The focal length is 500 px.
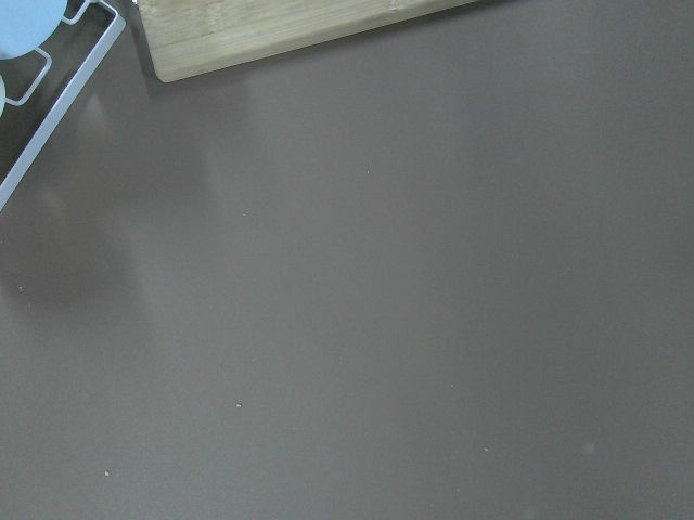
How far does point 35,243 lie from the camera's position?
0.381 meters

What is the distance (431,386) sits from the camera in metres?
0.381

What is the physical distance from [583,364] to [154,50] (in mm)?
397

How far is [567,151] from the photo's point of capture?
1.271 feet

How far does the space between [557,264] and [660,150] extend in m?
0.121

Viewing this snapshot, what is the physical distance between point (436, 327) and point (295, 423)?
12.8 cm

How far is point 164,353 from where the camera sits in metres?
0.379

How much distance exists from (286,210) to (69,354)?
0.642ft

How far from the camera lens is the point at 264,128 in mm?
385

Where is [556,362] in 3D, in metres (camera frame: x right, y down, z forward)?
(0.159, 0.075, 0.383)

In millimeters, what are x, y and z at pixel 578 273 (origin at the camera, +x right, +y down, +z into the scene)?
(176, 8, 385)

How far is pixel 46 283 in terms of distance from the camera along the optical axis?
0.380 metres

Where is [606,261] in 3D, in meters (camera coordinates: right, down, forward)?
(0.198, -0.001, 0.385)

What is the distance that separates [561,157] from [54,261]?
0.393 m

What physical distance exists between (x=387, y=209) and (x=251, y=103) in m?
0.132

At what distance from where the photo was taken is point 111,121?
384mm

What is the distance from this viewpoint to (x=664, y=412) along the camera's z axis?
38.2 cm

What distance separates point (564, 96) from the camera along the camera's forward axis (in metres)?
0.389
